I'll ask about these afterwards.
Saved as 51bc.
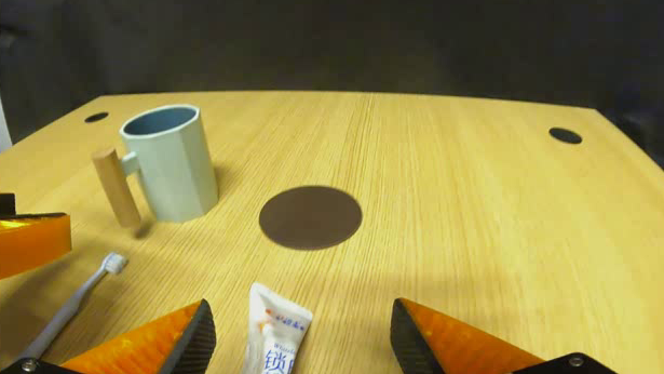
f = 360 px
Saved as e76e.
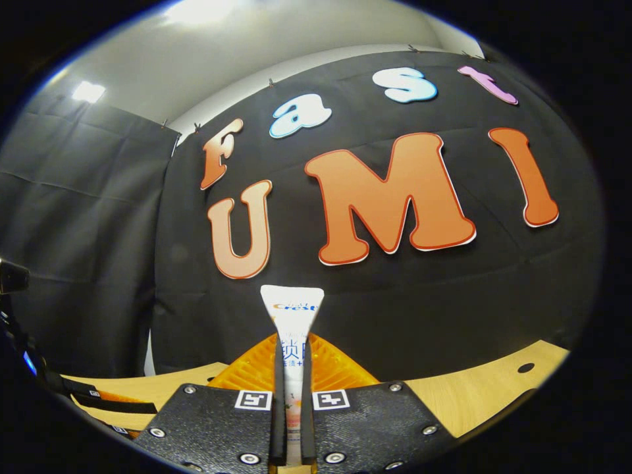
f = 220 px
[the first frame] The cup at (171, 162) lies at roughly 266 mm from the camera.
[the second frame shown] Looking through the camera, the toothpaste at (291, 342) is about 119 mm away.
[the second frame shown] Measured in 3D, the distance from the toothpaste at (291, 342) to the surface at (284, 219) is 448 mm.
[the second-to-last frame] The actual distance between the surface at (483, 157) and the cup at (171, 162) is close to 334 mm.
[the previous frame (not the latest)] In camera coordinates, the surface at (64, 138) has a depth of 496 mm.
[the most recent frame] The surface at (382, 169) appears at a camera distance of 439 mm.
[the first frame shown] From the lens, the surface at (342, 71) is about 550 mm away.
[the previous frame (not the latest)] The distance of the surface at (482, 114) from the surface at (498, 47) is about 126 mm.
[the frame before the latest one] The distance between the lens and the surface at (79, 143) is 476 mm.
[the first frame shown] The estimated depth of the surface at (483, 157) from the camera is 381 mm.
